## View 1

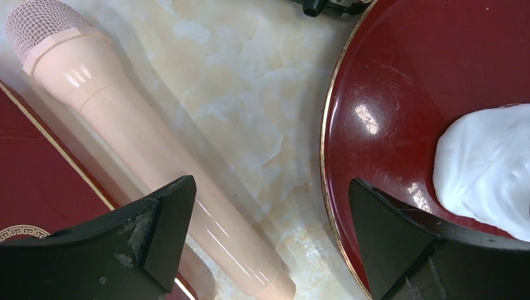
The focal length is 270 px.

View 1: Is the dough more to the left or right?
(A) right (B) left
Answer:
(A) right
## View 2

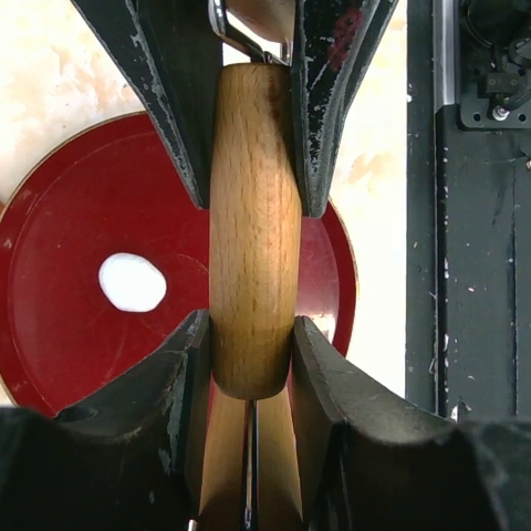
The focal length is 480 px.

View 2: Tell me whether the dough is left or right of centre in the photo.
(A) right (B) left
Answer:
(B) left
